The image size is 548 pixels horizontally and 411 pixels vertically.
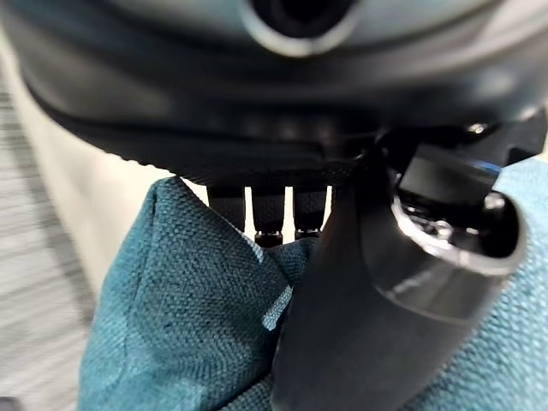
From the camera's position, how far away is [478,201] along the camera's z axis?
0.187ft

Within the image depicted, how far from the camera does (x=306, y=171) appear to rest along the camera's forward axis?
82 millimetres

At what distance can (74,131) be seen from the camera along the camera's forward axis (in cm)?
6.1

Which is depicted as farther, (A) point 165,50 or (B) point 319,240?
(B) point 319,240

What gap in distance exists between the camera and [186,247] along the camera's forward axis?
0.248 feet

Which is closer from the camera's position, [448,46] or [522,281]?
[448,46]

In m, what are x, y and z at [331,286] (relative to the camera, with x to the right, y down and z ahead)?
(0.011, 0.017, 0.062)

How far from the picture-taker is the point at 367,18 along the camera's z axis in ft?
0.135

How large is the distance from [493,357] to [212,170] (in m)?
0.088

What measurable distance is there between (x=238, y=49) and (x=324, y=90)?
0.056ft

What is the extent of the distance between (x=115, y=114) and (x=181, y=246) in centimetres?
3.7

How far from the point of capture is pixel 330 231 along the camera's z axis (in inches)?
2.55

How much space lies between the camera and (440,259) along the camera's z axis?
0.048 m

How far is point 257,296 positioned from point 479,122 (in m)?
0.071

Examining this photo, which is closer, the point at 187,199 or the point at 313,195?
the point at 187,199

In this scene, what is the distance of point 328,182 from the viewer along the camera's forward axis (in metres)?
0.090

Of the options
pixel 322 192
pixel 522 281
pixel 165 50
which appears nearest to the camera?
pixel 165 50

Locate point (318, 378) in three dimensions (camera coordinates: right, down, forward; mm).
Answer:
(8, 42, 67)

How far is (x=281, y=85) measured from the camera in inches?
1.95

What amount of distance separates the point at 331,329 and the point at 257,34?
63mm

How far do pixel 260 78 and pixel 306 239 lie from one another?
8.0 centimetres

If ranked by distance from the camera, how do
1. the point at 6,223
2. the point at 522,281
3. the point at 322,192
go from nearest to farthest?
the point at 522,281 < the point at 322,192 < the point at 6,223

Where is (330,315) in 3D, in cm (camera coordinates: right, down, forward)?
(1.1, 2.4, 6.3)
